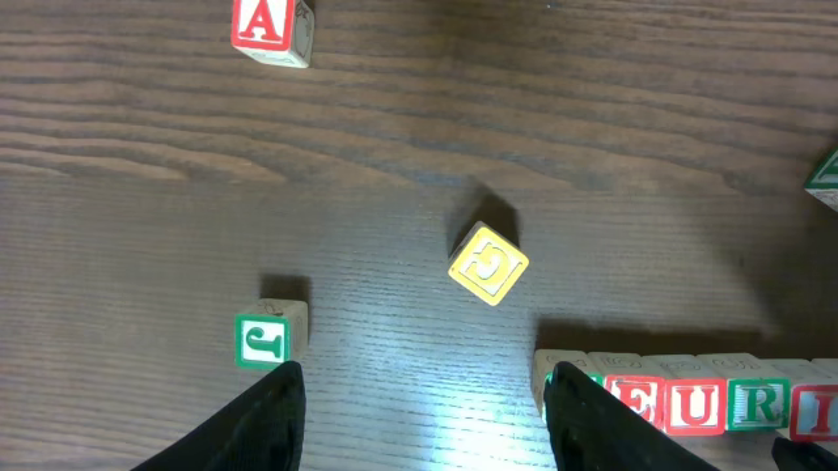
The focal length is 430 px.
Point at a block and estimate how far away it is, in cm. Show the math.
Position in the image: (487, 267)
Edges: (460, 245), (513, 283)
Size in pixels = √((513 - 460)² + (283 - 245)²) = 65 px
Actual size ≈ 3.3 cm
Distance from the camera = focal length · actual size / size in pixels = 430 · 3.3 / 65 = 21.8 cm
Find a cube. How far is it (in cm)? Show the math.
Position in the image: (271, 34)
Edges: (232, 28), (312, 35)
Size in pixels = √((312 - 232)² + (35 - 28)²) = 80 px
Actual size ≈ 3.9 cm
Distance from the camera = focal length · actual size / size in pixels = 430 · 3.9 / 80 = 21.0 cm
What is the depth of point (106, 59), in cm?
24.3
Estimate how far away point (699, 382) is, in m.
0.209
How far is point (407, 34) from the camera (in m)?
0.229
